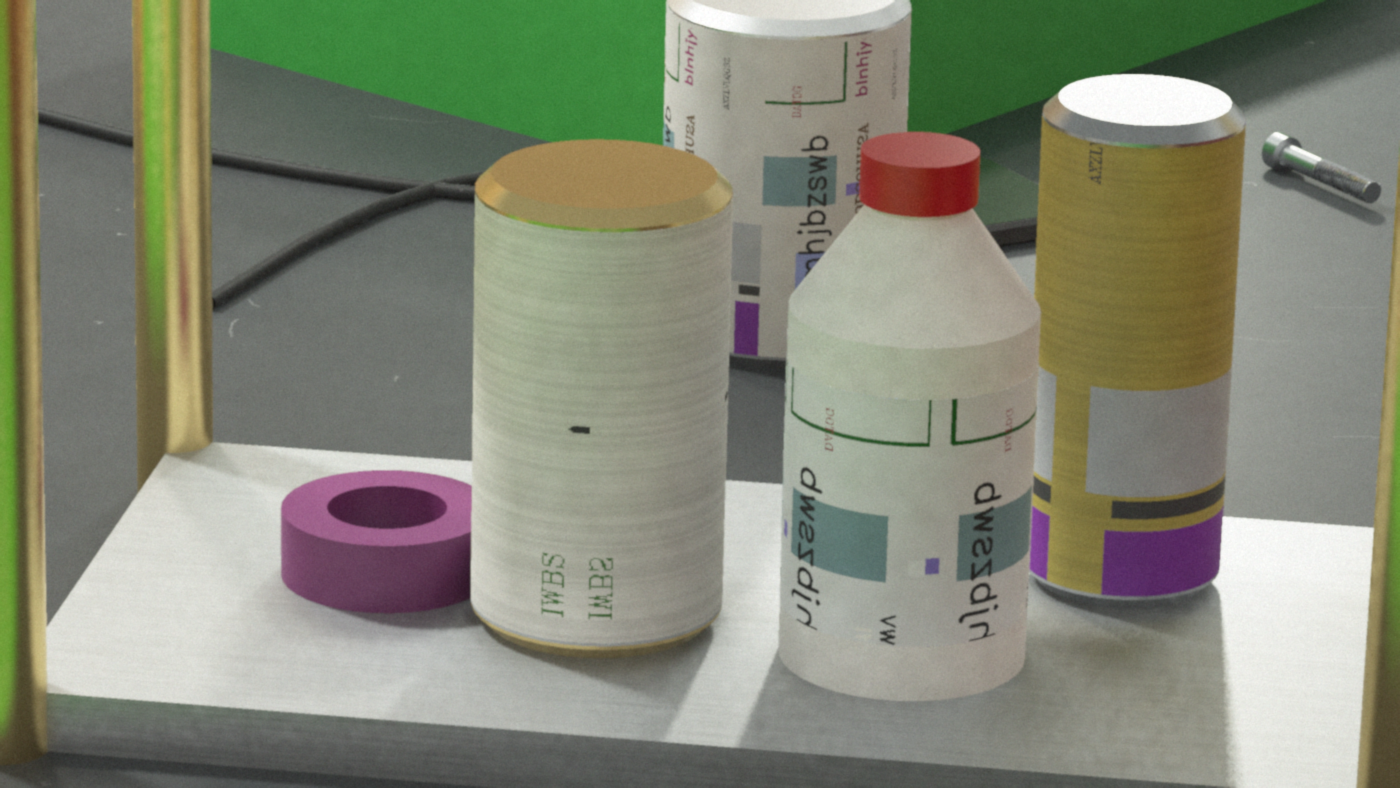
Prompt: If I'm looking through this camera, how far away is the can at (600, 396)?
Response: 1.45 m.

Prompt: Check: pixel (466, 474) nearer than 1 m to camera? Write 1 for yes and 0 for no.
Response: 0

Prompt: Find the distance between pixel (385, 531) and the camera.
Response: Roughly 1.51 m.

